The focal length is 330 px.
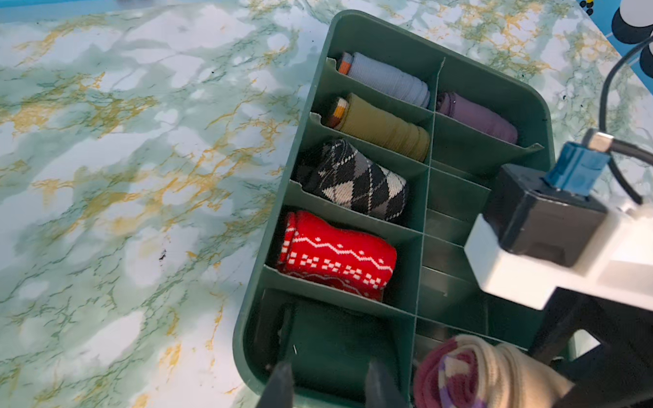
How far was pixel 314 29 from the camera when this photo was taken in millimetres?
400

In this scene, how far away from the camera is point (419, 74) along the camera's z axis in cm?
33.7

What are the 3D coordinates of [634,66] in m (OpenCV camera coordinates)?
(0.579, -0.242, 0.603)

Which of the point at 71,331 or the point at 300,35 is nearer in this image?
the point at 71,331

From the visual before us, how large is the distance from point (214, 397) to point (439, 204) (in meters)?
0.25

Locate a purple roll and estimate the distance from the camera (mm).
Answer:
(477, 117), 333 mm

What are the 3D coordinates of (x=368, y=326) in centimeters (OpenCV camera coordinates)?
(3.2, 8.6, 25.1)

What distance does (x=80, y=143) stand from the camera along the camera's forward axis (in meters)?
0.28

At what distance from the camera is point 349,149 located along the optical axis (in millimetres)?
260

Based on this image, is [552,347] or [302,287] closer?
[552,347]

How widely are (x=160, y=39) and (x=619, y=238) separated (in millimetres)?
394

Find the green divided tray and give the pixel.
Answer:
(247, 343)

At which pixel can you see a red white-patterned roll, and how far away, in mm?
(336, 256), 242 mm

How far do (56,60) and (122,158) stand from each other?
0.11m

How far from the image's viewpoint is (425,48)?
319mm

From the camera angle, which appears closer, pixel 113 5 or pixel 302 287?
pixel 302 287

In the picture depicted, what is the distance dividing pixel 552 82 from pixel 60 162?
620mm

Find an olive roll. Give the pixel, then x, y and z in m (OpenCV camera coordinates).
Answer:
[381,127], at (0.048, -0.062, 0.281)

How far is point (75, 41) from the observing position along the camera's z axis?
31.0cm

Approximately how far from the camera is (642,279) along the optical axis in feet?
0.43

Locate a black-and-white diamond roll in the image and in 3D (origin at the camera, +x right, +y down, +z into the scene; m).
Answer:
(357, 181), at (0.025, -0.018, 0.259)

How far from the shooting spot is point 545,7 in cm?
56.5

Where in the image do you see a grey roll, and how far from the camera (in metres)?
(387,79), 0.312 metres
